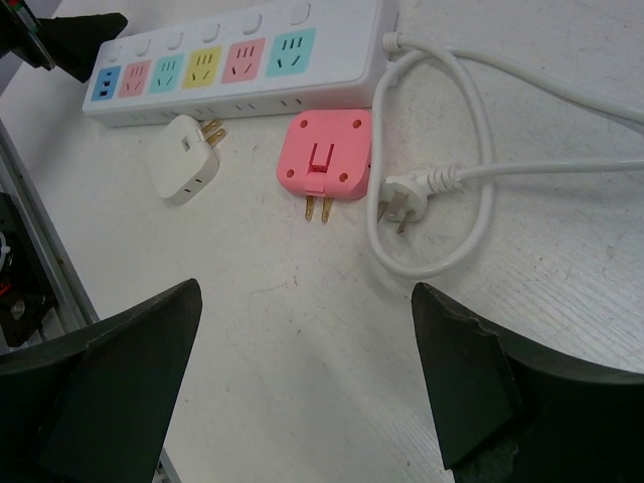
**Question:** Teleop check — nudging the hand 30 cm forward, would it still be short of the white plug at (184, 160)? Return a boolean.
**Answer:** False

**Question:** Teleop check — nudging the hand 5 cm forward, would it still be short of the pink plug at (326, 154)? Return a boolean.
**Answer:** True

**Question:** If the jaws kept going straight ahead, would they pass within 1.4 cm of the pink plug at (326, 154)? Return a boolean.
**Answer:** False

**Question:** How far is the white plug at (184, 160) displaced sideways from the gripper fingers (centimeters)? Count right as positive.
**Answer:** -10.6

